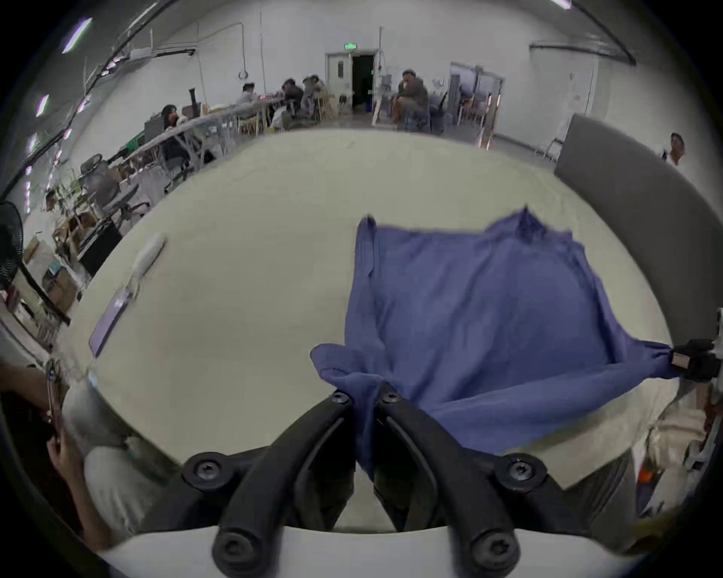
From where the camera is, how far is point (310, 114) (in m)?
3.332

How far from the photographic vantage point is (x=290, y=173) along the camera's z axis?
21.93 inches

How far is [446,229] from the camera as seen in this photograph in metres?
0.383

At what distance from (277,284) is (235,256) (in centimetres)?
11.9

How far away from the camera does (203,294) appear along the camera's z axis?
281mm

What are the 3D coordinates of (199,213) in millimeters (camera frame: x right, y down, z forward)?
(-436, -204, 443)

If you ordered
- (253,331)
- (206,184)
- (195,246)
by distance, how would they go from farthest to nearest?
(206,184) > (195,246) > (253,331)

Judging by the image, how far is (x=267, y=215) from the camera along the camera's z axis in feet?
1.340

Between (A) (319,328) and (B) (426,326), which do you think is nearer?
(B) (426,326)

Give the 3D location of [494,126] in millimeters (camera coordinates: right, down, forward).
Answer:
(4118, -5082, 4517)

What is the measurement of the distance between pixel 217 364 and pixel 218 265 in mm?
184

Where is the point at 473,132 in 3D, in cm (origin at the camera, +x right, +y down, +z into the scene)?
(314.8, -444.8, 444.2)

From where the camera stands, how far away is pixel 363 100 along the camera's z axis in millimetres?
4884

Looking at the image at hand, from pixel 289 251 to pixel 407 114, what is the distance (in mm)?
4420

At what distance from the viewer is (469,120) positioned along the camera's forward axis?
4.660m

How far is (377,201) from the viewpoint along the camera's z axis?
1.447 feet

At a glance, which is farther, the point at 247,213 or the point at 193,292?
the point at 247,213

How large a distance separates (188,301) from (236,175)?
0.545 m

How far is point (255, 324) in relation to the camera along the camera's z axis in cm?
25.4

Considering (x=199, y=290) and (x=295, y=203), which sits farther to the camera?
(x=295, y=203)

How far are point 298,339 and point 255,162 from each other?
76.1 cm

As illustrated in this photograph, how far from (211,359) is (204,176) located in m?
0.830

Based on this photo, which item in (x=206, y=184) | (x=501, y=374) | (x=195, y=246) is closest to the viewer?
(x=501, y=374)
